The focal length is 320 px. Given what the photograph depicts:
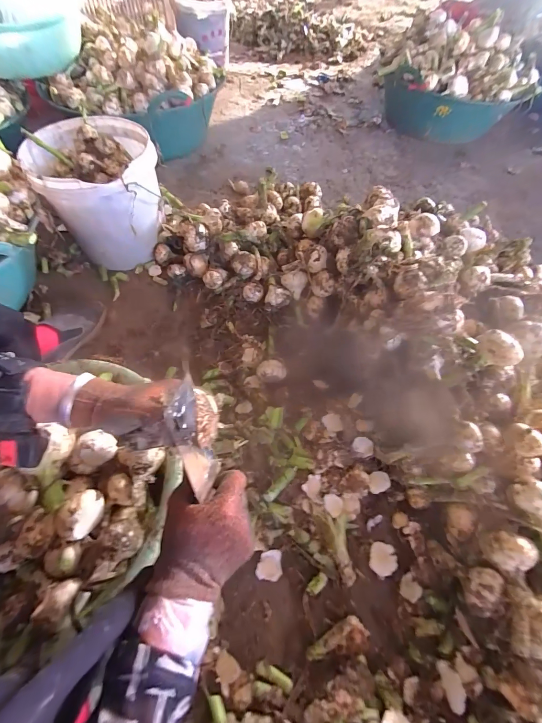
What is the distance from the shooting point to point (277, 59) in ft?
4.766

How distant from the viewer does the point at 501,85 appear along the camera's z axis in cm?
93.6

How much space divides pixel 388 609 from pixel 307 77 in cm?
184.2

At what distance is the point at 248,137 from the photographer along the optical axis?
108.4 cm

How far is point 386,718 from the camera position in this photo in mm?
393

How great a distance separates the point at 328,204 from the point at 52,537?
93.8cm

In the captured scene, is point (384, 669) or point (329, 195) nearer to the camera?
point (384, 669)

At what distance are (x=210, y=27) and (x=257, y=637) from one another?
1.852 m

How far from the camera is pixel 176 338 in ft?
2.209

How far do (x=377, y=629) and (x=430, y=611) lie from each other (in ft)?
0.249

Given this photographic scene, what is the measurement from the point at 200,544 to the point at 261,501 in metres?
0.216

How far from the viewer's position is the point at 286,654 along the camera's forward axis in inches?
17.43

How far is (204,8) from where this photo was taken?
111.2 centimetres

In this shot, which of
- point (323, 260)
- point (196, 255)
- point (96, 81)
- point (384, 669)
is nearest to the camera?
point (384, 669)

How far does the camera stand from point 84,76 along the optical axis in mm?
800

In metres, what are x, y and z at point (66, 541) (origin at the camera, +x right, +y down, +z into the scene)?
(-0.235, 0.203, 0.387)

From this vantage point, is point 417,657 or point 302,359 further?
point 302,359

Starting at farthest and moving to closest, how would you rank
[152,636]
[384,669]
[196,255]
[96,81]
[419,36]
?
[419,36] > [96,81] > [196,255] > [384,669] > [152,636]

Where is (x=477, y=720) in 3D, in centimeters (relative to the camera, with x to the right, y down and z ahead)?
(23.0, 39.6, 38.8)

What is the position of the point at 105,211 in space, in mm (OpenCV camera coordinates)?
(-332, -304, 622)

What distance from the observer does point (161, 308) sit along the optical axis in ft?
2.319

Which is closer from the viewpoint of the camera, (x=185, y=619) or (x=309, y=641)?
(x=185, y=619)

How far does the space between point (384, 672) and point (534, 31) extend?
200.1cm
